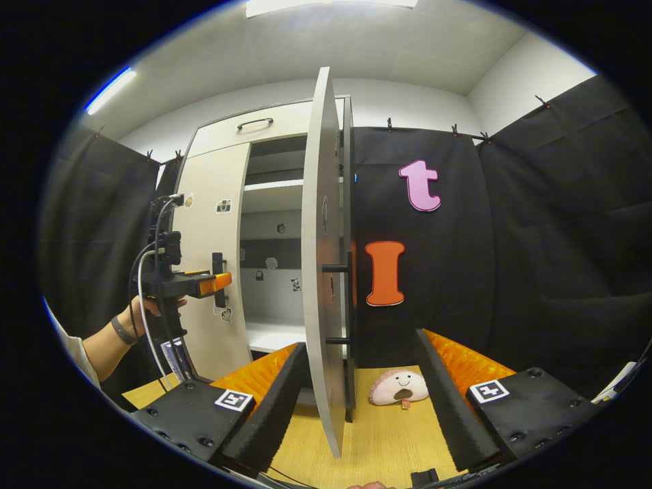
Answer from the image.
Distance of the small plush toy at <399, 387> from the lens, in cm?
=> Approximately 30.7 centimeters
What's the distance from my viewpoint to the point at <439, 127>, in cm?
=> Approximately 63.8 centimeters
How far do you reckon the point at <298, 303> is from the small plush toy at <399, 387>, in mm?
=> Approximately 279 millimeters
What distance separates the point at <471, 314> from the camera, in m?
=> Approximately 0.443 meters
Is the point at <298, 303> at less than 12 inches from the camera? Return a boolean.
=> False
